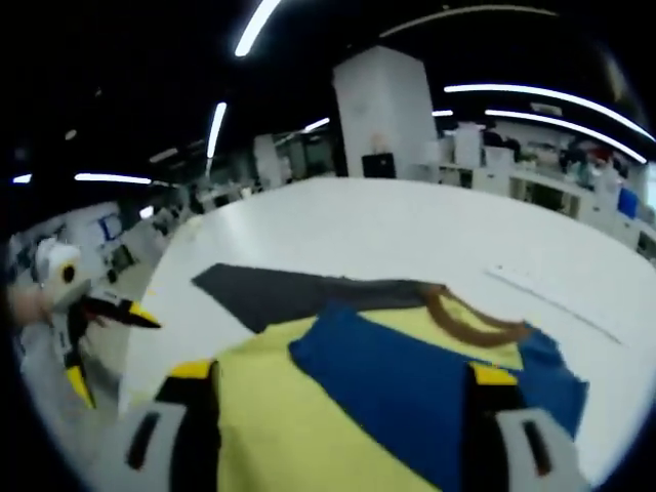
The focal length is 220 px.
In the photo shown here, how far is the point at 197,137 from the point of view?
3.569m

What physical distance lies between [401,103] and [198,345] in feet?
9.752

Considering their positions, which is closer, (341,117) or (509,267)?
(509,267)

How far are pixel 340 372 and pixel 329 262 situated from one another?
22.3cm

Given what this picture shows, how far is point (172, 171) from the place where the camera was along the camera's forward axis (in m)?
3.608

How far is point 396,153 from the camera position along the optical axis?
2.266m

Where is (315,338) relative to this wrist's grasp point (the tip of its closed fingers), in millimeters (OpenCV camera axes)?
(-35, 22, 87)

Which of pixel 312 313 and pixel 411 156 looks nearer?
pixel 312 313

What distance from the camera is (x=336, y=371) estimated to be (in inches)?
7.02

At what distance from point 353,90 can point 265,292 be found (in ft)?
10.144

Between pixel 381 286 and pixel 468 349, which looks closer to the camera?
pixel 468 349

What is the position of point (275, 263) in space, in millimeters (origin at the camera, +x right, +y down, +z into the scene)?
(-119, -2, 401)

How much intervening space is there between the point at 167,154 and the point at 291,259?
5482mm

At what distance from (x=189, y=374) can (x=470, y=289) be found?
1.003ft

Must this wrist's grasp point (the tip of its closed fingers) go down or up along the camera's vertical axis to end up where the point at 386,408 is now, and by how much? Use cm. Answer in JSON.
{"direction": "down", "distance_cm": 5.8}

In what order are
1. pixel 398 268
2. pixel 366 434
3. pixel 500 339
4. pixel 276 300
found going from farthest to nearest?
pixel 398 268 > pixel 276 300 > pixel 500 339 > pixel 366 434

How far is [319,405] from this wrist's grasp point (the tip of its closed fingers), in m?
0.072

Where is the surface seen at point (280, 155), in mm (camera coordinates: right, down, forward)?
(-1450, -2780, 4820)

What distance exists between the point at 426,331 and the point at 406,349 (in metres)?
0.033

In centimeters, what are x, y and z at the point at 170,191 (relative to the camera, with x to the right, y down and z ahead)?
(-392.3, -173.5, 371.6)

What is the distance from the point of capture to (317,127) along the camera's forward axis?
169.73 inches

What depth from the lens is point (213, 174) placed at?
4.182 meters

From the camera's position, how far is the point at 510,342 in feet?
0.496

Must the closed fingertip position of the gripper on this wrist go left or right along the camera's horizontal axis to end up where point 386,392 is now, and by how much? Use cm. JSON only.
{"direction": "right", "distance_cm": 2.9}

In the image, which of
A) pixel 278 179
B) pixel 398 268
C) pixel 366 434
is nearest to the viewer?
pixel 366 434

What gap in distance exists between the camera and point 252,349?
0.711 ft

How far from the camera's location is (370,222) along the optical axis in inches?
20.77
